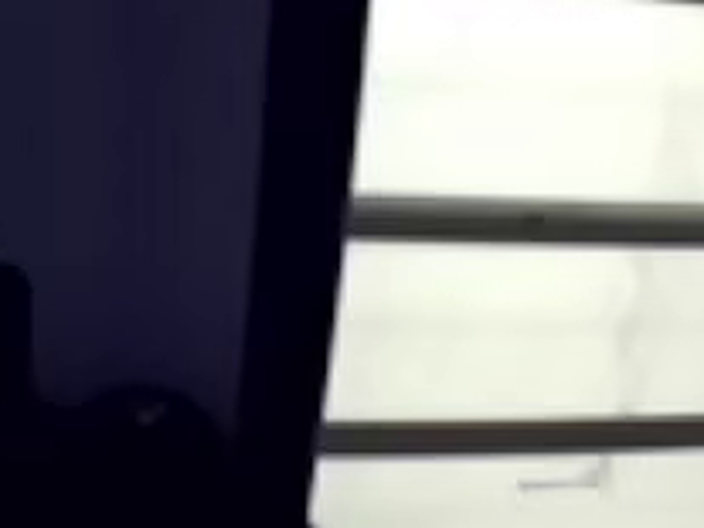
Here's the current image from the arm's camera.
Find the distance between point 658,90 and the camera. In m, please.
About 0.242m from the camera.
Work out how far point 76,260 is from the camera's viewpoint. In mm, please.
Point 76,260 sits about 225mm away.
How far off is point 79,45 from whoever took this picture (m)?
The depth is 0.207m.
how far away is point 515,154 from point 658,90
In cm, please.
Best guess: 3.1cm.
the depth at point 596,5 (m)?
Approximately 0.231m.
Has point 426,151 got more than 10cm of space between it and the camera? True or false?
true
